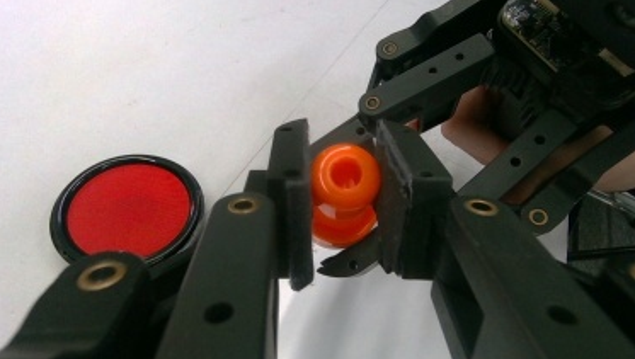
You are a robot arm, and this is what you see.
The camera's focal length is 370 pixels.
Which is at less depth: the spot at (239, 84) or the spot at (589, 106)?
Answer: spot at (589, 106)
How far is the disc at (130, 208) from where the picture was taken, in centimeters? Just the number.
Answer: 17.7
how far apart the disc at (130, 208) and the spot at (247, 152)
Give it in centimeters. Just the number.
Answer: 7.6
How much distance separates the camera from the spot at (31, 113), in centimeters? Just the number.
Answer: 21.2
How much distance lies between the spot at (589, 106) and the spot at (46, 19), point to point, in centimeters? Just the number.
Answer: 32.9
